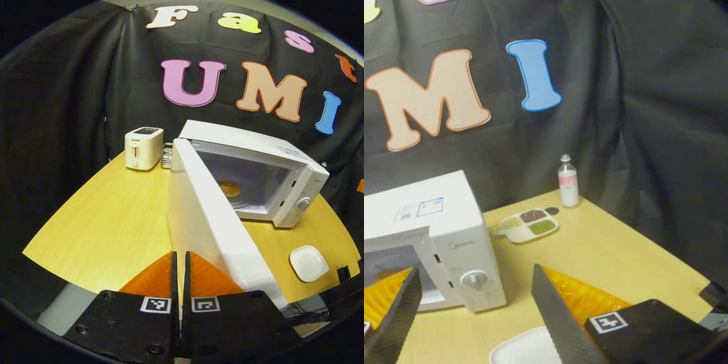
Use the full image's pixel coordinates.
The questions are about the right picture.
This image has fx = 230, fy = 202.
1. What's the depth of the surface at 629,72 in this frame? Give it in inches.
About 30.0 in.
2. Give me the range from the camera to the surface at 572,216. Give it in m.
About 0.690 m.
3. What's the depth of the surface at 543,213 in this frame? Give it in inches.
About 27.9 in.
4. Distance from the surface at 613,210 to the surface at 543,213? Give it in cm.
About 45.5 cm.
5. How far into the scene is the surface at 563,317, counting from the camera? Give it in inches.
About 3.5 in.
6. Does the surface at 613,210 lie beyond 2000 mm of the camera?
No.
